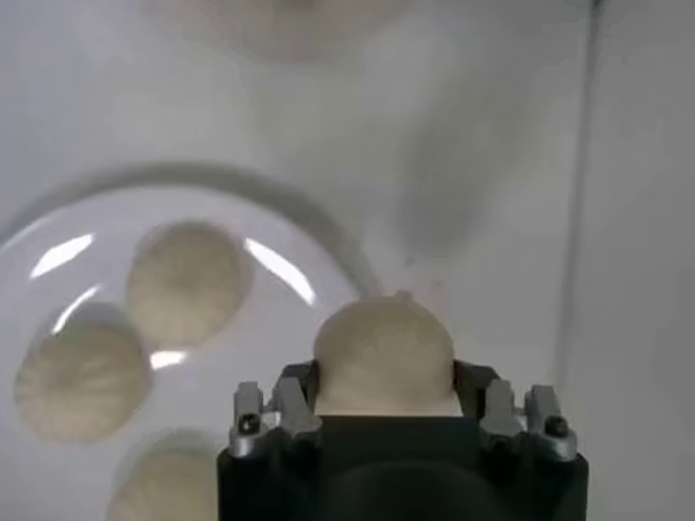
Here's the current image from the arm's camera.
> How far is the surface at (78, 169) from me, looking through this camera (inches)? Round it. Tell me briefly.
The surface at (78, 169) has a depth from the camera of 14 in.
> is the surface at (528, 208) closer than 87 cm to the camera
yes
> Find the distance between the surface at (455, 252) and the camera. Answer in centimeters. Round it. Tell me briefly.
The surface at (455, 252) appears at a camera distance of 39 cm.
